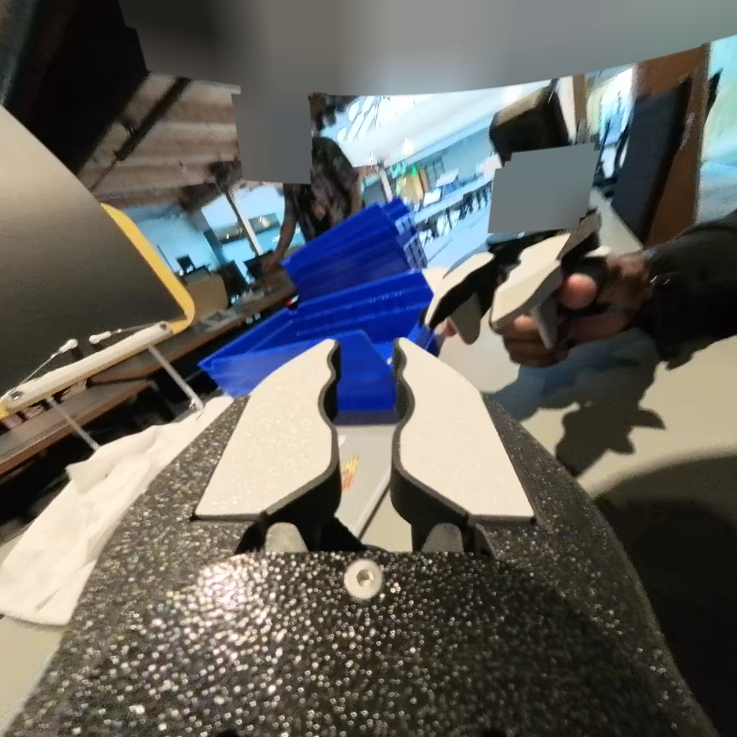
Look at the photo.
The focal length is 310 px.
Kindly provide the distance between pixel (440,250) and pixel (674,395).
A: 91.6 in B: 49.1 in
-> B
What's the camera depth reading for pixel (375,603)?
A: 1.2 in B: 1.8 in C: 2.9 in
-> B
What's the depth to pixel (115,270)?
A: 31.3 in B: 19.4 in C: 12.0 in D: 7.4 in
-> B
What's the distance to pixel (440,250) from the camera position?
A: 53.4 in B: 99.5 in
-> A
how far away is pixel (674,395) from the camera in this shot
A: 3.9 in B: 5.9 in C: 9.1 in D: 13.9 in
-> C
